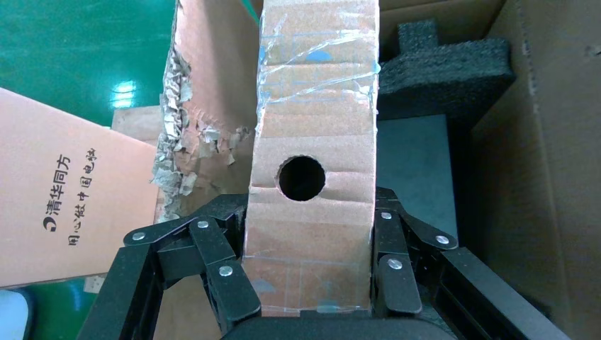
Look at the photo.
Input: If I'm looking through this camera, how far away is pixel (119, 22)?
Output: ~137.3 cm.
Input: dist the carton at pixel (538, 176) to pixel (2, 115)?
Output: ~88.5 cm.
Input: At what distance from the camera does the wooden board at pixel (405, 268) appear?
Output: No wooden board visible.
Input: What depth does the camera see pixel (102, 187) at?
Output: ~83.4 cm.
